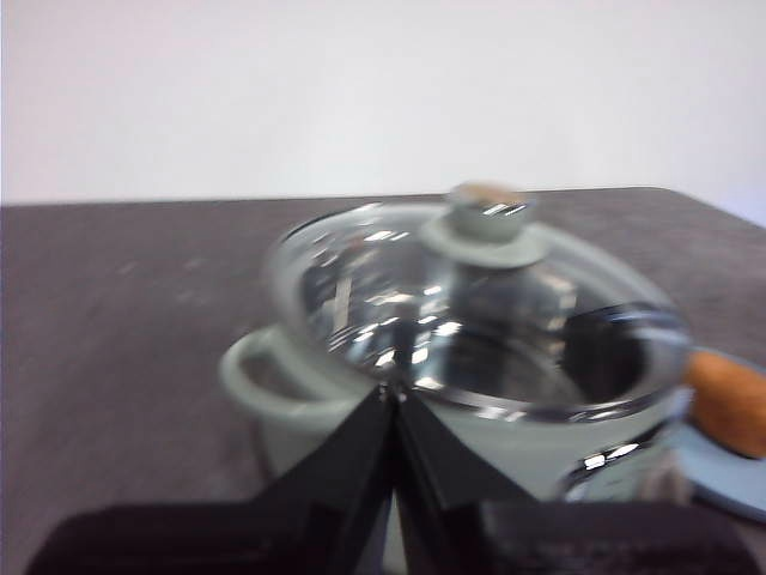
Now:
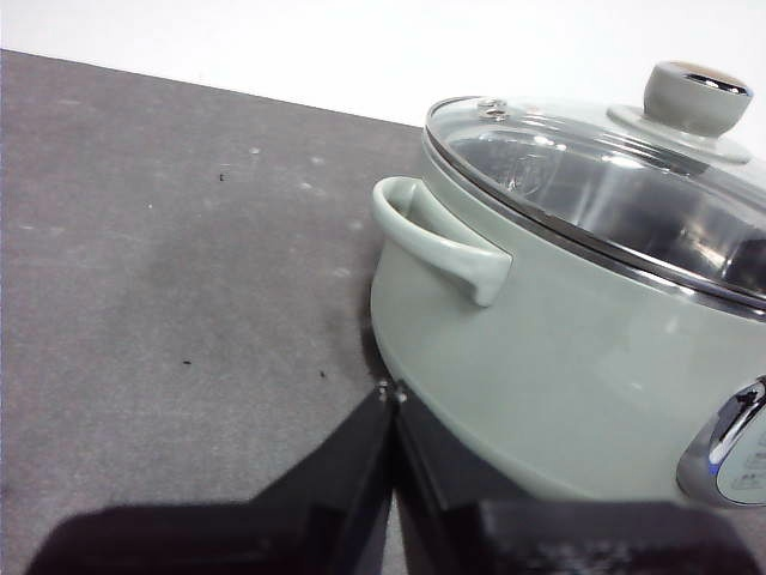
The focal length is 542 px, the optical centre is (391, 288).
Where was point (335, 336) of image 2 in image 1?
[232, 466]
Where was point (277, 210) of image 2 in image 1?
[157, 335]
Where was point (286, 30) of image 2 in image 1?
[137, 134]
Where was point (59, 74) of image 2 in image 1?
out of view
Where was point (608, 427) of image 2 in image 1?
hidden
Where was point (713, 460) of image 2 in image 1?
hidden
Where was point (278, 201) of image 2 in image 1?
[157, 325]
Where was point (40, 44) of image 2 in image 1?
out of view
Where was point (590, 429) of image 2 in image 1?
hidden
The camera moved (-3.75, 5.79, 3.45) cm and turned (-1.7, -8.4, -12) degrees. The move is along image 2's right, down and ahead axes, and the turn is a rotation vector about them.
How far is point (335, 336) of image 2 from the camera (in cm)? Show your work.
Match in image 1: (232, 466)
Lens distortion: small
Without the rotation = (232, 466) rotated by (1.7, 8.4, 12) degrees = (286, 415)
Parallax in y = 415 − 336 = 79 px
Pixels from centre = 415 − 288 = 127 px
Depth = (focal length × move down − pixels from centre × move ahead) ÷ parallax = (542 × 5.79 − 127 × 3.45) ÷ 79 = (3138.18 − 438.15) ÷ 79 = 2700.03 ÷ 79 = 34.2 cm
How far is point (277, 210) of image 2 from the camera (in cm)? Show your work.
Match in image 1: (157, 335)
Lens distortion: small
Without the rotation = (157, 335) rotated by (1.7, 8.4, 12) degrees = (243, 278)
Parallax in y = 278 − 210 = 68 px
Pixels from centre = 278 − 288 = -10 px
Depth = (focal length × move down − pixels from centre × move ahead) ÷ parallax = (542 × 5.79 − (-10) × 3.45) ÷ 68 = (3138.18 − (-34.5)) ÷ 68 = 3172.68 ÷ 68 = 46.7 cm
